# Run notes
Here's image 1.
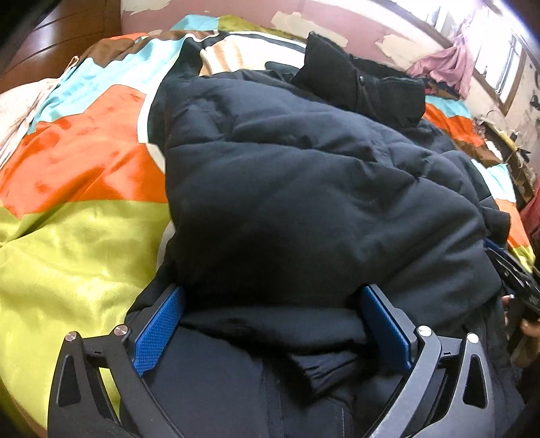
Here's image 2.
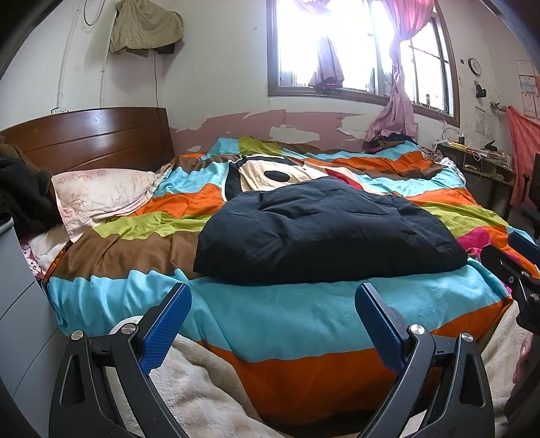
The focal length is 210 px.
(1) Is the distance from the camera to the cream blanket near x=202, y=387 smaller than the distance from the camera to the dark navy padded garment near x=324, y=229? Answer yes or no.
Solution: yes
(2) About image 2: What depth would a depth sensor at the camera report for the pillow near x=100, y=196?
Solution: 502 millimetres
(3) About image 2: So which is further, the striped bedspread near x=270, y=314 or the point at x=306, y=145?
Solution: the point at x=306, y=145
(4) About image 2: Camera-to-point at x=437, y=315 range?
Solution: 225 millimetres
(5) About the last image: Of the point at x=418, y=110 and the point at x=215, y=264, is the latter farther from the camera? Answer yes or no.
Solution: no
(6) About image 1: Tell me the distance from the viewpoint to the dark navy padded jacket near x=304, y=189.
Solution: 91 millimetres
